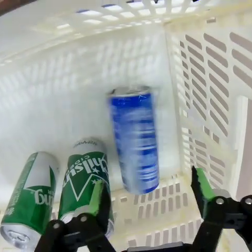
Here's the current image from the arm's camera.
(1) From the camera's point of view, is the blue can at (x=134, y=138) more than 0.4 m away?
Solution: No.
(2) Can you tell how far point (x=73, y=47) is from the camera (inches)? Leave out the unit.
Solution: 8.1
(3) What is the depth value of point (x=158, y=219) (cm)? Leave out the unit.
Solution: 23.3
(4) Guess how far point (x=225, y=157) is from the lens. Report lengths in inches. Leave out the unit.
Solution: 6.1
